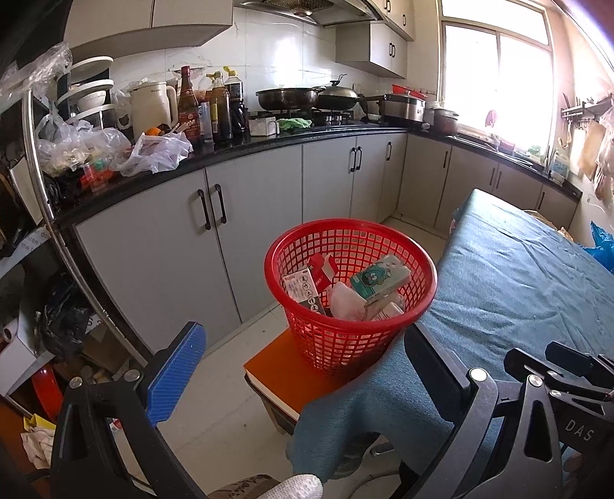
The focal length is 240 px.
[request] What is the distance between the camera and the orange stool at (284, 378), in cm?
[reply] About 32 centimeters
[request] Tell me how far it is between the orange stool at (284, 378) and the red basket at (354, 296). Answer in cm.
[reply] About 16 centimeters
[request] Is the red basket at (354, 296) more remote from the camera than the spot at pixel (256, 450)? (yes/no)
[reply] No
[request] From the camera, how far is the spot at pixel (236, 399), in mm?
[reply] About 756 millimeters
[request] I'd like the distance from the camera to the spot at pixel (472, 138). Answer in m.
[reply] About 1.44 meters
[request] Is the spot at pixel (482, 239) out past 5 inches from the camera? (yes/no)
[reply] Yes
